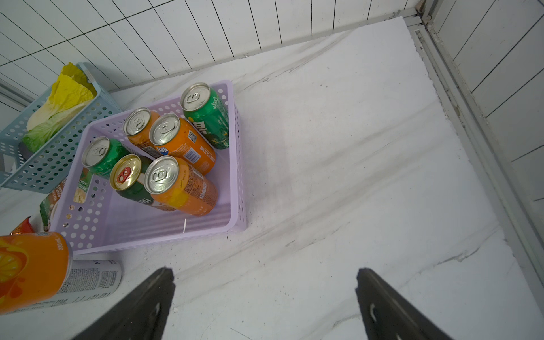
<question>In the approach direction, what's the distance between the fingertips and the orange can at pixel (176,139)?</question>
<answer>21.4 cm</answer>
<question>Find the gripper-frame vertical offset from the pointing axis to the green-and-gold can at pixel (204,109).</question>
<answer>up 3.3 cm</answer>
<question>left or right for the green-and-gold can at pixel (204,109)</question>
<answer>left</answer>
<question>from the fingertips, is the lilac basket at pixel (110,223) under 70 cm away</question>
<answer>yes</answer>
